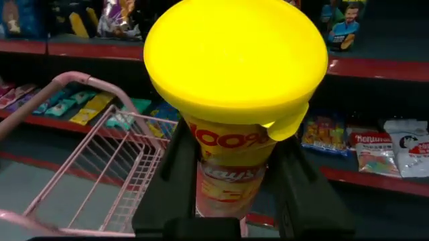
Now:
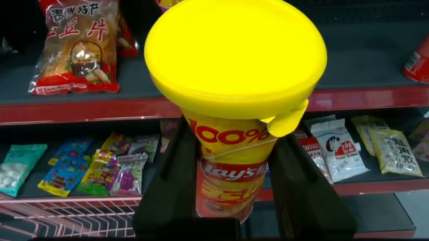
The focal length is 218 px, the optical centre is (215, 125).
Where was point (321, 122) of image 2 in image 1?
[397, 120]
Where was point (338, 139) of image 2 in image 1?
[416, 139]
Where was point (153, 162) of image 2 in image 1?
hidden
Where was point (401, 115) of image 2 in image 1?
out of view
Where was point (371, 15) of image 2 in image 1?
out of view
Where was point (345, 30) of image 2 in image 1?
out of view
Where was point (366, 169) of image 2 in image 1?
out of view
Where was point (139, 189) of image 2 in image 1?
hidden
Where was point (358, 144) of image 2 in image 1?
out of view
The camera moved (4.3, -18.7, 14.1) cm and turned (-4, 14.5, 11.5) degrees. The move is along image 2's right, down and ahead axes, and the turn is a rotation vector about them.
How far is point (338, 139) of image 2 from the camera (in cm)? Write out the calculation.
Match in image 1: (416, 139)
Lens distortion: small
Corrected for the turn = (416, 139) rotated by (4, -14.5, -11.5) degrees = (330, 94)
Disparity in y = 94 - 139 = -45 px
Pixels from centre = 94 - 125 = -31 px
Depth = (focal length * move down - pixels from centre * move ahead) / disparity = (218 * (-18.7) - (-31) * 14.1) / (-45) = (-4076.6 - (-437.1)) / (-45) = -3639.5 / (-45) = 80.9 cm
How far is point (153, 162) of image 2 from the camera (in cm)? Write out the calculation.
Match in image 1: hidden, so can't triangulate
Estimated depth ~ 80.1 cm
